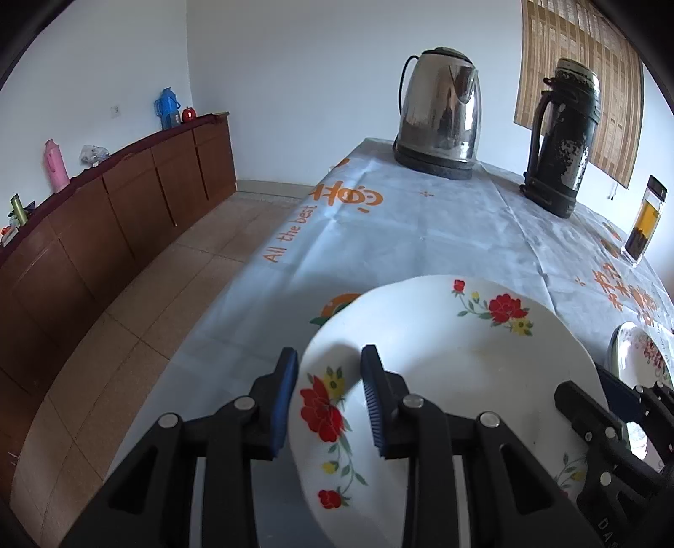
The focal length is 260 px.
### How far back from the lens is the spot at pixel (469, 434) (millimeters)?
~63 millimeters

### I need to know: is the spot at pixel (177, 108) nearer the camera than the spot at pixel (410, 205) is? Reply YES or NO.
NO

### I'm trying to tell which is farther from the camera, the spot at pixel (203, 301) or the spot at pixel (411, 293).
the spot at pixel (203, 301)

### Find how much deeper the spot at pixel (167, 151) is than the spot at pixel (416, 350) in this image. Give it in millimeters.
~1159 millimeters

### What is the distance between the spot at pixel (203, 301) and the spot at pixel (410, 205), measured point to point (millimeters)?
~1239 millimeters

